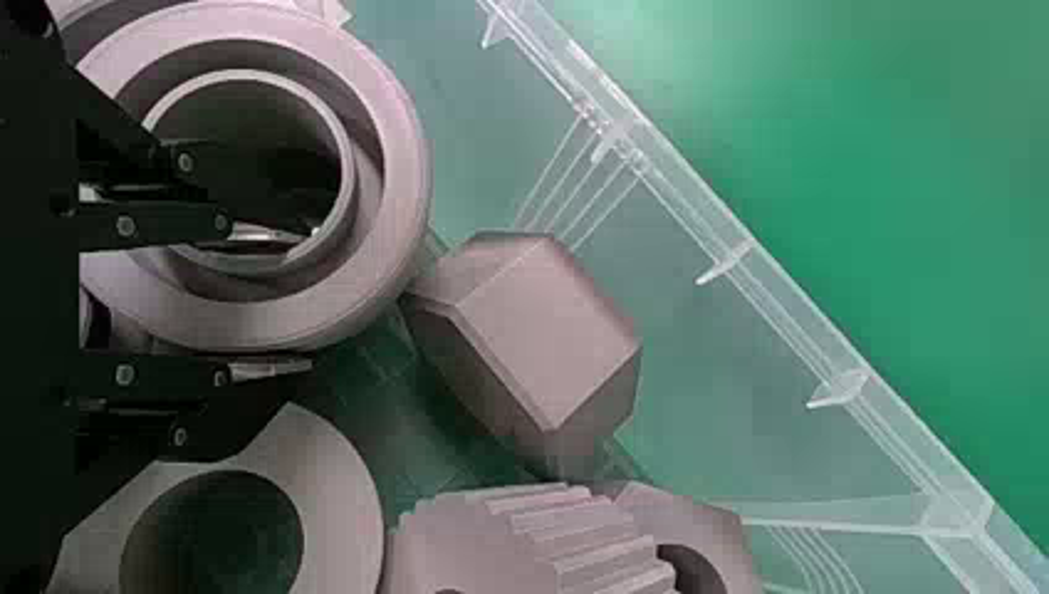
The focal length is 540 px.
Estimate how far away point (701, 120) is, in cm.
36.6
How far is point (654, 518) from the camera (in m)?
0.205
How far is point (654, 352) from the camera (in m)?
0.196
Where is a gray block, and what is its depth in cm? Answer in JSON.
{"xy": [530, 342], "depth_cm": 17.2}
